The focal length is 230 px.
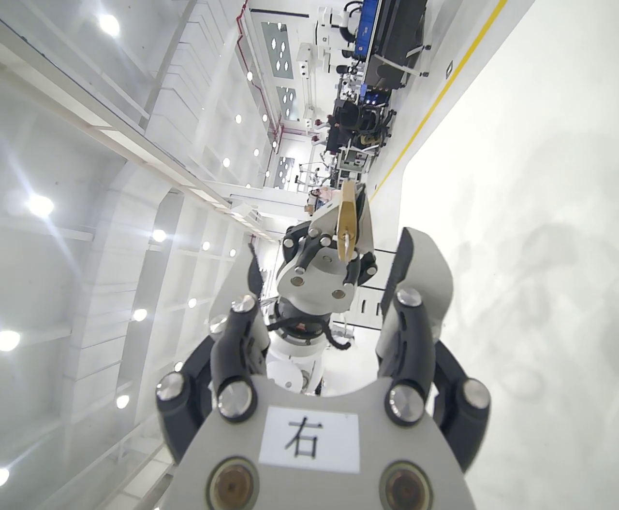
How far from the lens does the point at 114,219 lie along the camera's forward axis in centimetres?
331.2

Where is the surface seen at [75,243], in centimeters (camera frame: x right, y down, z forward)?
(-328.9, 5.3, 296.0)

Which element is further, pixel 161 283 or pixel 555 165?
pixel 161 283

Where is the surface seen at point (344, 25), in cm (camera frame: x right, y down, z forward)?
(44.6, -287.2, 295.3)

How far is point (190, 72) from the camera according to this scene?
419.8 cm

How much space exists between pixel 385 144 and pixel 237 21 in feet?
14.507

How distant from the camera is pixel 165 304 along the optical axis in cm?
448.1

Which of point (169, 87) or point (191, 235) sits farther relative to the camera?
point (191, 235)

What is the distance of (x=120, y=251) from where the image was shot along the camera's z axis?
3477 millimetres

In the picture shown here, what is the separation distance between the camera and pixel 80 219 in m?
3.012

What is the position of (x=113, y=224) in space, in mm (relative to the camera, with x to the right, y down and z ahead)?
(-2993, -225, 3324)

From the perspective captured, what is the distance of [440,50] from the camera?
2199 millimetres

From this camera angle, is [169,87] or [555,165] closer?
[555,165]

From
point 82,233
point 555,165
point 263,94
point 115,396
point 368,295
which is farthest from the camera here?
point 263,94

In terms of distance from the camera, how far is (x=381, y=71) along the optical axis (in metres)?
3.207

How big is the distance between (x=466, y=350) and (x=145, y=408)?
5.899 metres

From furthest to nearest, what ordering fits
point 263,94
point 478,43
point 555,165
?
1. point 263,94
2. point 478,43
3. point 555,165

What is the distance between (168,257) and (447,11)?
534.7 centimetres

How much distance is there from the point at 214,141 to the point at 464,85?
524.2 centimetres

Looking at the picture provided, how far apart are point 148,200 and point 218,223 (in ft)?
7.013

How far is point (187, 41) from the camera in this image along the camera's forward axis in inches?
157.17

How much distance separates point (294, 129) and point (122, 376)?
718.6cm

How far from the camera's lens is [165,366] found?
4518mm
